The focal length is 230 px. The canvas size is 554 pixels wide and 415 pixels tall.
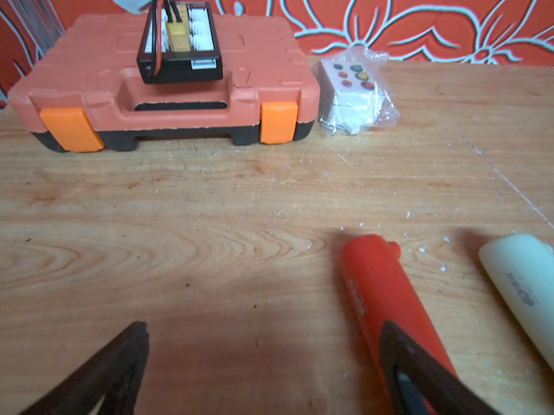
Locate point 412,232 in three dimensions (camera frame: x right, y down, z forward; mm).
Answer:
(114, 20, 205)

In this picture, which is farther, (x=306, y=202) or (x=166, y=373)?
(x=306, y=202)

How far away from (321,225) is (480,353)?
0.401 feet

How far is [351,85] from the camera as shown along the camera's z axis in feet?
0.84

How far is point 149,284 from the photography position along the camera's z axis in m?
0.16

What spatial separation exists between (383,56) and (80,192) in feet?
1.29

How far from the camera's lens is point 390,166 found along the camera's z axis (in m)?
0.25

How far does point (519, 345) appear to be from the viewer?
16.3 centimetres

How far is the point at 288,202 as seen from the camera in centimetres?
20.8

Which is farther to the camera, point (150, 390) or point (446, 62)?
point (446, 62)

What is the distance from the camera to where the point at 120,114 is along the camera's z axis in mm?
188

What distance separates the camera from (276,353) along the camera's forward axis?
0.467 ft

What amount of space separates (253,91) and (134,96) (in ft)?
0.37

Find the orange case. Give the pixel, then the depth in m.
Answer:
[163,107], 0.211 m

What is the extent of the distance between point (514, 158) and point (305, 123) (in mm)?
243

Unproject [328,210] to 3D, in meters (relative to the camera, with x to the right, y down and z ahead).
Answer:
(0.044, 0.002, 0.209)

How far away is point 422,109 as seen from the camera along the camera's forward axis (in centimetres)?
32.1

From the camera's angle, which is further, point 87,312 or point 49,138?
point 49,138
